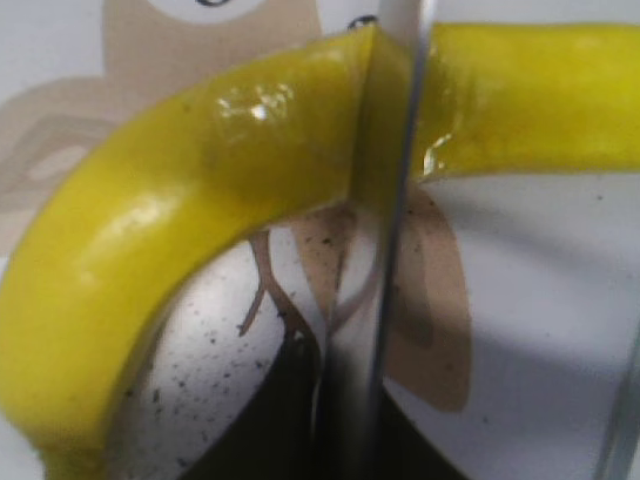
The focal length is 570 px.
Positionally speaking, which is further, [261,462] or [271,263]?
[271,263]

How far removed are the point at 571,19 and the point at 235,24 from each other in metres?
0.081

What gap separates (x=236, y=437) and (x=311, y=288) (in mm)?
53

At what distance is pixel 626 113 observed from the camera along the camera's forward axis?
0.362ft

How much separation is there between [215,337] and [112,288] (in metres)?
0.036

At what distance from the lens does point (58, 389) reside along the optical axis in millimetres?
103

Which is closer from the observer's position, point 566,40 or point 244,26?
point 566,40

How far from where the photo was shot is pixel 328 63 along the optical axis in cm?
10.3

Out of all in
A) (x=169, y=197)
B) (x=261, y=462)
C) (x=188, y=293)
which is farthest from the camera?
(x=188, y=293)

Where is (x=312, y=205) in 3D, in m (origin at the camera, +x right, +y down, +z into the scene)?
(-0.001, -0.006, 0.109)

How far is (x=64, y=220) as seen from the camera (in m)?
0.100

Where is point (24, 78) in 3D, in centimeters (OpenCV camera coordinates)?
(-6.5, -3.6, 12.7)

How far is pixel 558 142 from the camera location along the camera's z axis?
0.368ft

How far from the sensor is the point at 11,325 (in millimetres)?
102

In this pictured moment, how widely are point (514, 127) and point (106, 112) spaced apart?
3.42 inches

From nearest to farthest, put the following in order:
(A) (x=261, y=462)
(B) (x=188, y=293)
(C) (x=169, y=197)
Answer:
(A) (x=261, y=462) < (C) (x=169, y=197) < (B) (x=188, y=293)

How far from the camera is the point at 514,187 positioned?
0.139m

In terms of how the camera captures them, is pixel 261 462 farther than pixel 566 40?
No

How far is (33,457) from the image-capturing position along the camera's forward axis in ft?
0.428

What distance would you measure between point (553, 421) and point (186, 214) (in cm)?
10.3

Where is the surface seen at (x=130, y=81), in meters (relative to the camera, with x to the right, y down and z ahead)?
(-0.042, -0.036, 0.129)

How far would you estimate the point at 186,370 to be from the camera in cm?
13.1

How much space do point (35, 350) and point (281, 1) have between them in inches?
3.54
